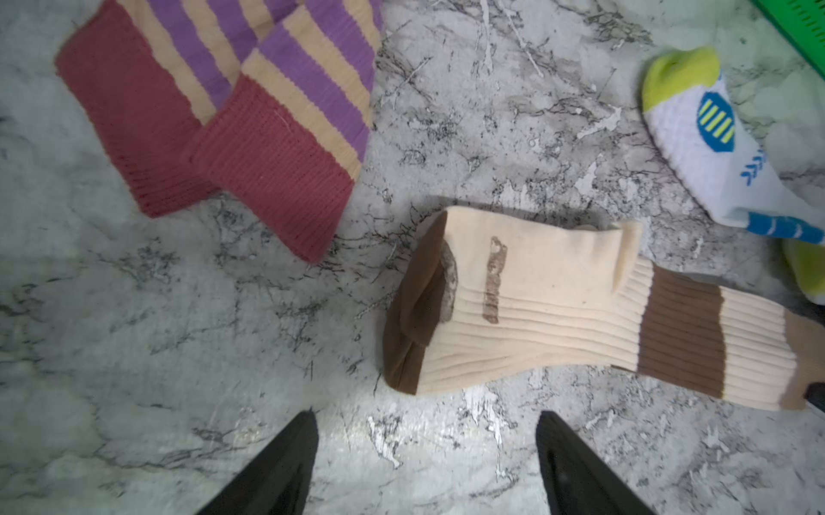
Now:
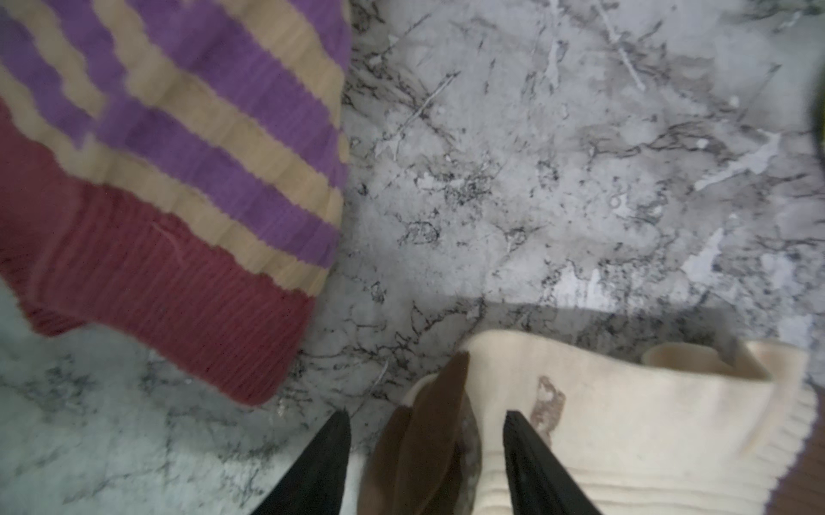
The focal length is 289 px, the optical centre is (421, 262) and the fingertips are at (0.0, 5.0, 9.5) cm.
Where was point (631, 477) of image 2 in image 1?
[550, 302]
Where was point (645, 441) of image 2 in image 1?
[555, 275]
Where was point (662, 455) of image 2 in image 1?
[566, 284]
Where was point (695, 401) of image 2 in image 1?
[580, 245]
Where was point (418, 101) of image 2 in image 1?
[407, 73]
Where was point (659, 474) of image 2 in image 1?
[566, 300]
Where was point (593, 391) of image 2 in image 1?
[523, 241]
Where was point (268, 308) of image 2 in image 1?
[329, 181]
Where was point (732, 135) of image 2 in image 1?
[594, 107]
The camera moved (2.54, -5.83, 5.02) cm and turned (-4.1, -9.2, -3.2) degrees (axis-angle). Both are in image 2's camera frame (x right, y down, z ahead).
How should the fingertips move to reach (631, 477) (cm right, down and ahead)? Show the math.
Same point in image 1: (550, 302)
Lens distortion: small
Without the rotation = (550, 302) rotated by (4.1, 9.2, 3.2) degrees = (607, 293)
Parallax in y = 293 − 477 = -184 px
Pixels from centre = 293 − 262 = 31 px
Depth = (focal length × move down − pixels from centre × move ahead) / parallax = (289 × (-5.83) − 31 × 5.02) / (-184) = (-1684.87 − 155.62) / (-184) = -1840.49 / (-184) = 10.0 cm
Right of the camera ≈ 7.3 cm
Down from the camera ≈ 7.0 cm
From the fingertips = (right, down, depth) − fingertips = (7.3, 7.0, 10.0) − (0.0, 5.0, 9.5) = (7.3, 2.0, 0.5) cm
Would closing now pinch that exact spot? no
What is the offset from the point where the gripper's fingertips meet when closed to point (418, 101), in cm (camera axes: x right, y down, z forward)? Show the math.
Same point in image 1: (407, 73)
Lens distortion: small, but non-square pixels can throw off triangulation
Depth by eye ≈ 11.1 cm
Right of the camera ≈ -0.1 cm
Down from the camera ≈ -5.8 cm
From the fingertips = (right, down, depth) − fingertips = (-0.1, -5.8, 11.1) − (0.0, 5.0, 9.5) = (-0.1, -10.8, 1.6) cm
Would closing now pinch that exact spot? no
